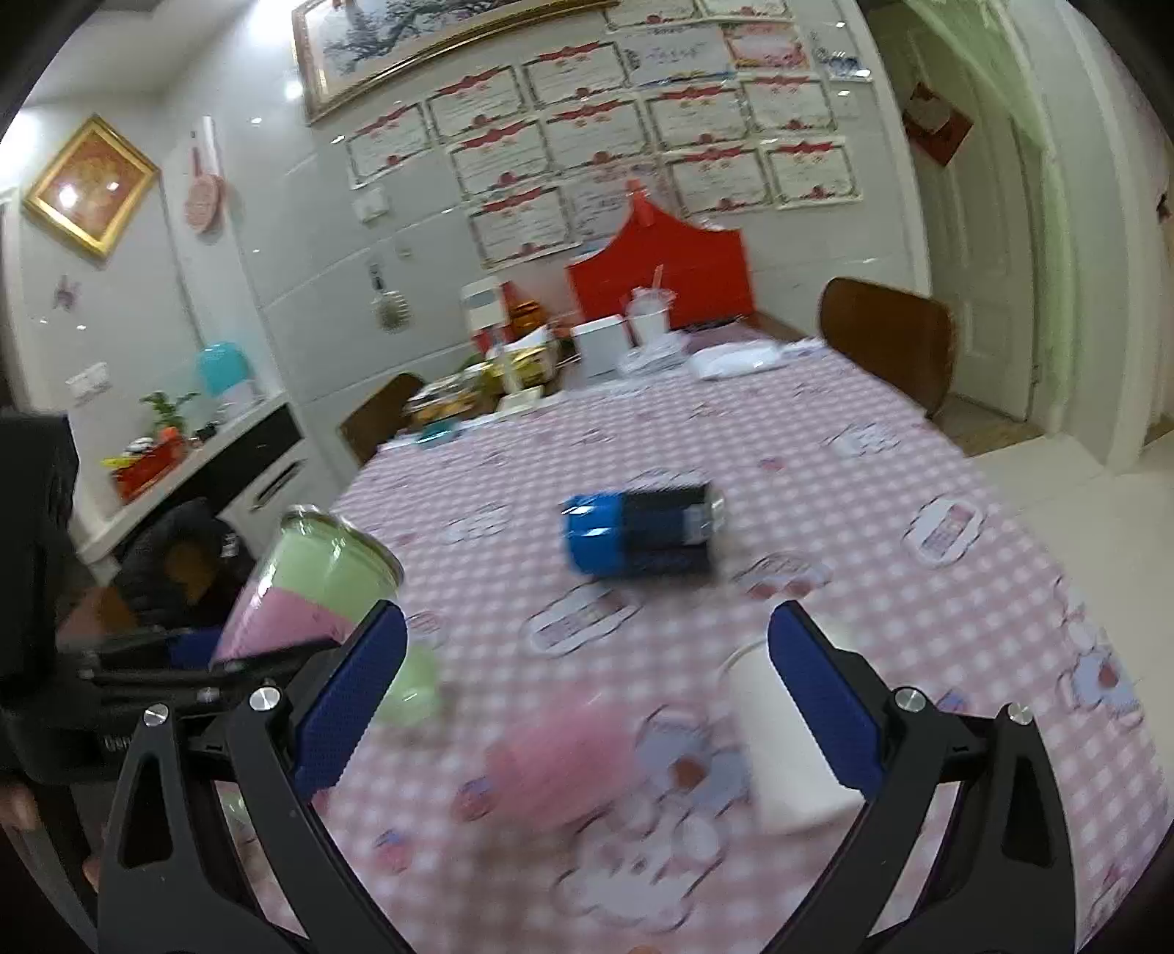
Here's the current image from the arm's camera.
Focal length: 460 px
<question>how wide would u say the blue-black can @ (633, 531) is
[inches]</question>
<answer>2.4 in</answer>
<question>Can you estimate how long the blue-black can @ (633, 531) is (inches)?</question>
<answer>4.3 in</answer>
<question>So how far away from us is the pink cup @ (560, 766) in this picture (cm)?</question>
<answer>17.5 cm</answer>
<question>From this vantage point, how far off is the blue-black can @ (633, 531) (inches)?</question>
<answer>12.2 in</answer>
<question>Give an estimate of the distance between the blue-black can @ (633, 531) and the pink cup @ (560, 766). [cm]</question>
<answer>17.1 cm</answer>
